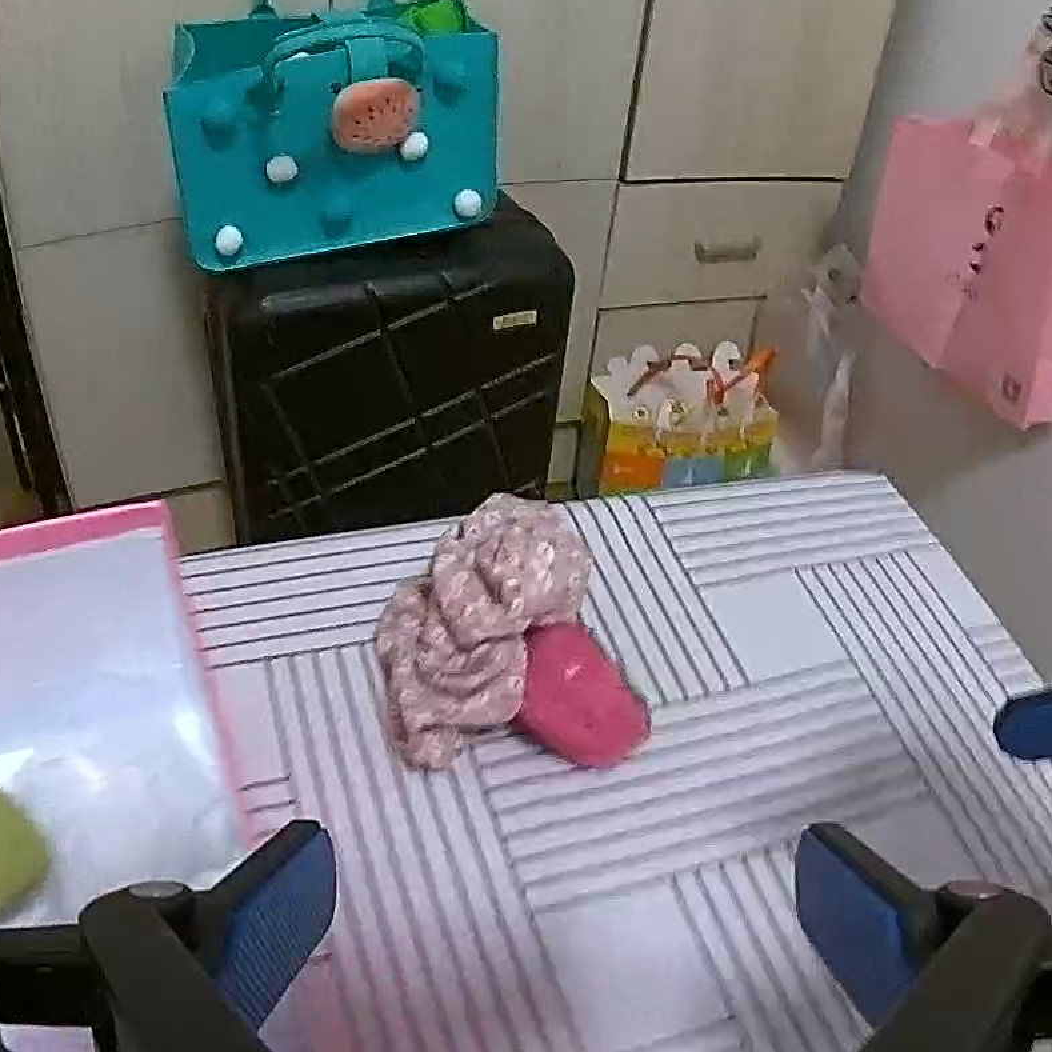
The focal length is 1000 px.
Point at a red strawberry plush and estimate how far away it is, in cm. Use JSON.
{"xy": [587, 698], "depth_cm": 36.1}
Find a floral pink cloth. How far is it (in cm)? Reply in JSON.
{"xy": [472, 639], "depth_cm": 34.9}
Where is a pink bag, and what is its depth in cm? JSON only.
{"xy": [984, 279], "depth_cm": 93.8}
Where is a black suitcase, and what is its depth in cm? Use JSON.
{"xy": [399, 370], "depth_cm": 93.0}
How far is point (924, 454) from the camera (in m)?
1.20
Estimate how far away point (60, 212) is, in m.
0.88
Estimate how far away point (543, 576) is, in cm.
35.0
